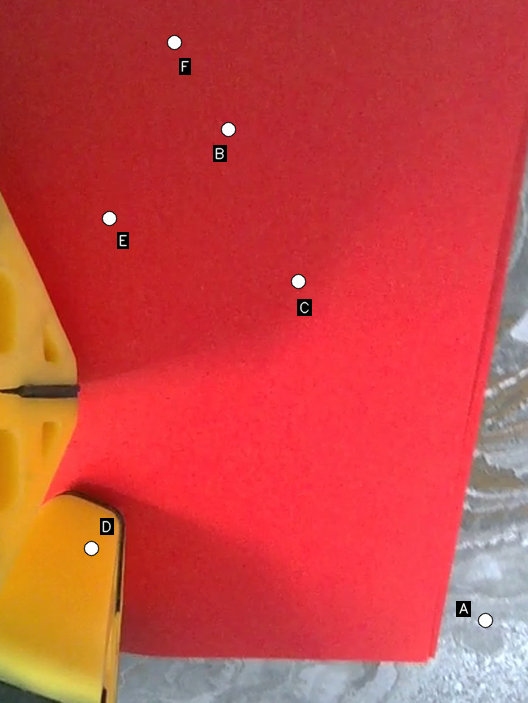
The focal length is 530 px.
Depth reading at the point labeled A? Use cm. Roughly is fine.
13

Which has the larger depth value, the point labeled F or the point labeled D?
point labeled D

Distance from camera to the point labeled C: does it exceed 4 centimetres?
yes

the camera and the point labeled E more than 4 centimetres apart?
yes

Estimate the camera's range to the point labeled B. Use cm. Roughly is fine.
7

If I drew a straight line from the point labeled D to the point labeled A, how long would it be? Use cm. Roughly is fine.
10

